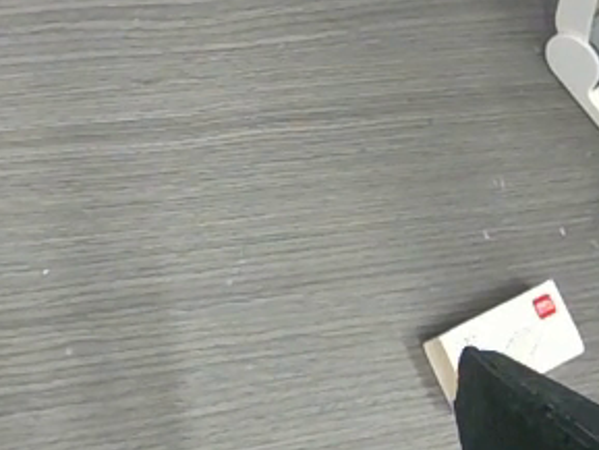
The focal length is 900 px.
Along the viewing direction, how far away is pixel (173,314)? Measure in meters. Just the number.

0.327

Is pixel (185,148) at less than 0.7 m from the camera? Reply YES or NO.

YES.

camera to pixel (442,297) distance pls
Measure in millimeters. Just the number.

360

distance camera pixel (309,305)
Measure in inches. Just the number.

13.5

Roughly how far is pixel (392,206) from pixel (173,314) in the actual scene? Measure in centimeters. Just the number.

9.8

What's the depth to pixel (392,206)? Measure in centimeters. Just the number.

36.1

